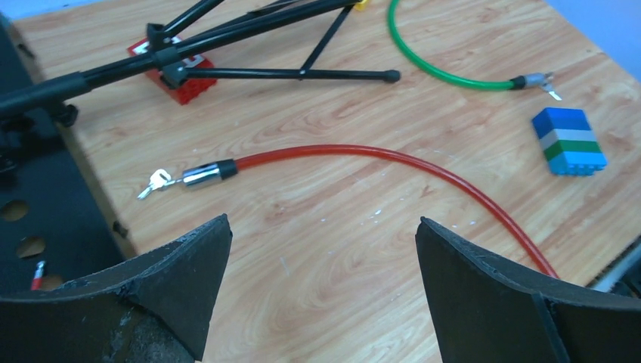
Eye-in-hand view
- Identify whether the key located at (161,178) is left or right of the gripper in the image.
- Going by the photo, left.
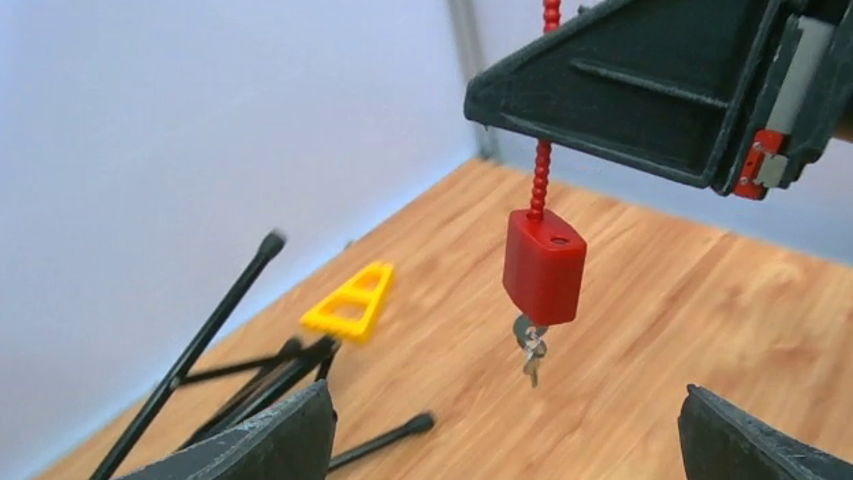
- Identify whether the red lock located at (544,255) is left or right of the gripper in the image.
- Going by the photo, right.
